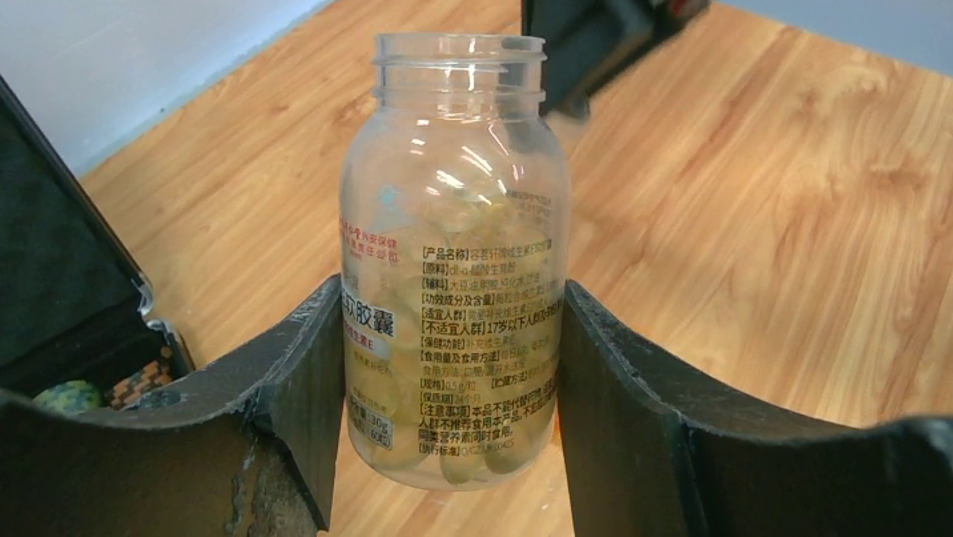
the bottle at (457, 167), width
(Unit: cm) 4.5 cm
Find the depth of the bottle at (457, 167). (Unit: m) 0.102 m
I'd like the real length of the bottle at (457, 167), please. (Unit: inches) 3.5 in
